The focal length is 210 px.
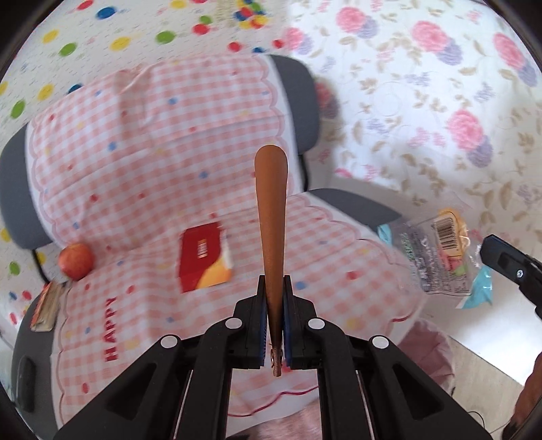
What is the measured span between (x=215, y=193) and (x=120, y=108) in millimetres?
263

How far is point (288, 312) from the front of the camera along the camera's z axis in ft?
0.288

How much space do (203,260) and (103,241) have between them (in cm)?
24.6

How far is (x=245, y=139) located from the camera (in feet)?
1.297

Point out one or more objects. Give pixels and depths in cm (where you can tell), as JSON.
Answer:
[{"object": "small book", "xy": [46, 306]}, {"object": "red apple", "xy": [76, 260]}, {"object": "pink checked cloth", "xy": [152, 162], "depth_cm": 30.8}]

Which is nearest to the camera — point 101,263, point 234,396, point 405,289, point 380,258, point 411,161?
point 234,396

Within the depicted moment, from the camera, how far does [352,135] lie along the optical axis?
59.3 centimetres

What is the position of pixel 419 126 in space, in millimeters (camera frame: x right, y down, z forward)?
(398, -284, 408)

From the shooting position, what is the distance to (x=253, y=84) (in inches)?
14.21

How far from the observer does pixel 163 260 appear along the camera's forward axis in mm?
322

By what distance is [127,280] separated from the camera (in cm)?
25.9

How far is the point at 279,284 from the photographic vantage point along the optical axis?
0.095 metres

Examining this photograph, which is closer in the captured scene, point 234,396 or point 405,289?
point 234,396

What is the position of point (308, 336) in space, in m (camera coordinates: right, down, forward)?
(0.014, 0.042, 0.075)

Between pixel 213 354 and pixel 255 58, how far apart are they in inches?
20.38

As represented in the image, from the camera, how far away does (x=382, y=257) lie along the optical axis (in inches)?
11.18

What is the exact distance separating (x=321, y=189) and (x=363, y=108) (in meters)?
0.319

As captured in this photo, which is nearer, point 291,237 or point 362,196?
point 291,237
